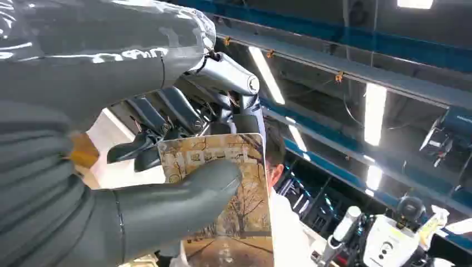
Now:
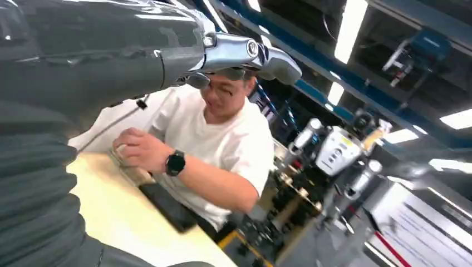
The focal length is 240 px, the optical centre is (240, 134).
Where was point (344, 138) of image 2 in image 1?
[393, 228]
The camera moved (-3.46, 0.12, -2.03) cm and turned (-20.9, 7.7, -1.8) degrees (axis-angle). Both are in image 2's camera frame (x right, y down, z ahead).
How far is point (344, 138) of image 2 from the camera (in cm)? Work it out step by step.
Same point in image 1: (393, 228)
Lens distortion: small
Corrected for the turn = (393, 228) rotated by (20.9, -7.7, 1.8) degrees = (341, 137)
Shift in x = 341 − 344 = -3 px, too small to triangulate
Depth ≈ 179.9 cm
